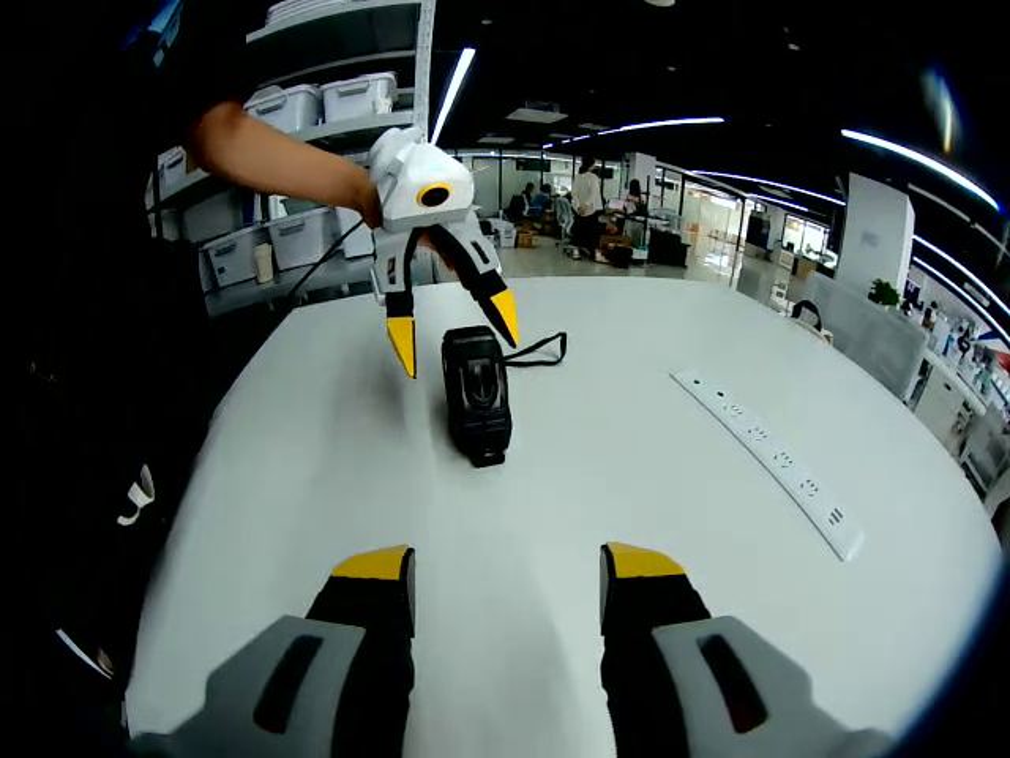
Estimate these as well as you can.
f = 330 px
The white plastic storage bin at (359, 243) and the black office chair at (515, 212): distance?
About 193.4 inches, straight-line.
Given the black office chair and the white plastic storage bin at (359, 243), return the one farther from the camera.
The black office chair is further away.
